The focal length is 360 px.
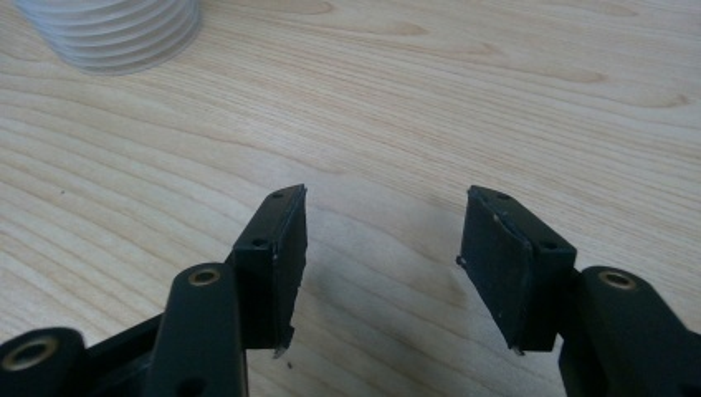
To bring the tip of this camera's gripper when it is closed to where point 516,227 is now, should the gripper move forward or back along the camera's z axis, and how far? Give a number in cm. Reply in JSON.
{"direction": "back", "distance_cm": 3.7}

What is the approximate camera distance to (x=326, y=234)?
0.122 metres

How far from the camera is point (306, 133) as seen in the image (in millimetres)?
145

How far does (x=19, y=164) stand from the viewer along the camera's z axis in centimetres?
13.7

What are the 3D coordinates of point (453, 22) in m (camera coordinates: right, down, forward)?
(0.053, -0.090, 0.183)

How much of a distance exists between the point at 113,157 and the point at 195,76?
0.167 feet

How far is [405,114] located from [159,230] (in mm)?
103

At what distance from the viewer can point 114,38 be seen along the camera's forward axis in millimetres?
147

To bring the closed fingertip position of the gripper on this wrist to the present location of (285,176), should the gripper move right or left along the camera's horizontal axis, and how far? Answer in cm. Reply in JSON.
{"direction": "left", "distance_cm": 3.3}

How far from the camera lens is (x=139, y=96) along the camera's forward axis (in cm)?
15.6

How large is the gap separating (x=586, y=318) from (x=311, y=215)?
0.280 ft

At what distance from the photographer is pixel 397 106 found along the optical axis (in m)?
0.152

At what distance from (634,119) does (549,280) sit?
0.123 meters

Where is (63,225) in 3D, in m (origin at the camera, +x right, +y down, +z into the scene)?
(-0.099, 0.010, 0.123)

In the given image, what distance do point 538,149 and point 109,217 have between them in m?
0.161

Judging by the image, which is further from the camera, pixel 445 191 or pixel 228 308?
pixel 445 191

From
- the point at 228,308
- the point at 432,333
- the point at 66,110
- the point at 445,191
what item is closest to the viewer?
the point at 228,308

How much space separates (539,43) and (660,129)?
65 mm

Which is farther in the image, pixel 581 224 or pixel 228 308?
pixel 581 224

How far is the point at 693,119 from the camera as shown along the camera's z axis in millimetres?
148

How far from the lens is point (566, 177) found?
0.438 feet

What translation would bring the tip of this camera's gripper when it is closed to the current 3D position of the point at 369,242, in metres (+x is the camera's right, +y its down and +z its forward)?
(-0.002, 0.008, 0.008)

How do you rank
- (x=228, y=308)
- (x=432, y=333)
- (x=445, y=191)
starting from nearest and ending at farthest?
(x=228, y=308) < (x=432, y=333) < (x=445, y=191)

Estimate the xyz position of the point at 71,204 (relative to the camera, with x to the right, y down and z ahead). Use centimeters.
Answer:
(-10.0, 0.2, 12.8)

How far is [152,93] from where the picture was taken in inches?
6.17

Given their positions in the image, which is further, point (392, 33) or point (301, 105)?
point (392, 33)

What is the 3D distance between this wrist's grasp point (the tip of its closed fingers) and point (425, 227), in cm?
2.0
